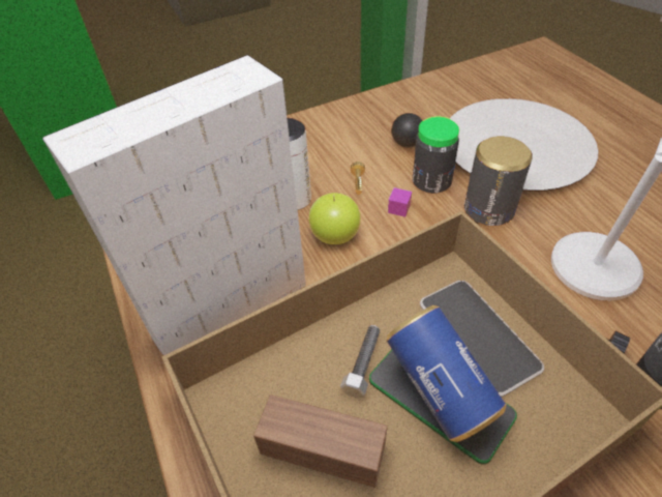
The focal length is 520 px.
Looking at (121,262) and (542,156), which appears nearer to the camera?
(121,262)

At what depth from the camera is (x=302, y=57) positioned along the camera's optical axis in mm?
2526

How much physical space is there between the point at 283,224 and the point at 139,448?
0.951 metres

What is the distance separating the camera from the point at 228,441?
0.547m

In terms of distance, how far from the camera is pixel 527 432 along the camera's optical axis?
0.543 metres

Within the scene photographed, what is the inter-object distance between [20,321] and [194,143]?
1388mm

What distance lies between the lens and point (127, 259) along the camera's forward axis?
469mm

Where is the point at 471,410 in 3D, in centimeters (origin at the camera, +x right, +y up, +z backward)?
(13.1, -15.2, -48.5)

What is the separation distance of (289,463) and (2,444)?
3.648 ft

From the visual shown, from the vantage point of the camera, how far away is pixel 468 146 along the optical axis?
860 mm

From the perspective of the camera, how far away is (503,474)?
0.515m

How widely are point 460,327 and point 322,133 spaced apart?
0.452m

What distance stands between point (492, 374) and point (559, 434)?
87mm

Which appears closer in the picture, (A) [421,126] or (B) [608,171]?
(A) [421,126]

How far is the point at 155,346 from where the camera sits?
2.075ft

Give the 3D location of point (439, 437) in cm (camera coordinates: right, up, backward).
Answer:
(11.3, -19.8, -54.2)

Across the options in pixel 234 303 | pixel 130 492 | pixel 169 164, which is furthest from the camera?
pixel 130 492

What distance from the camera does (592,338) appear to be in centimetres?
54.4

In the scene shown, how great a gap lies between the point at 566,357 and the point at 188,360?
42.5 cm

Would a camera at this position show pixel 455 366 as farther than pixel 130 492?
No

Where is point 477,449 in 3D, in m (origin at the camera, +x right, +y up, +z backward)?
(0.148, -0.204, -0.524)

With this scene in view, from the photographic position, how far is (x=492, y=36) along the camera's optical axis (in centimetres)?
259.7

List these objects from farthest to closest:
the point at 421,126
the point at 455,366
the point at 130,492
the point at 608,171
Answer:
the point at 130,492, the point at 608,171, the point at 421,126, the point at 455,366
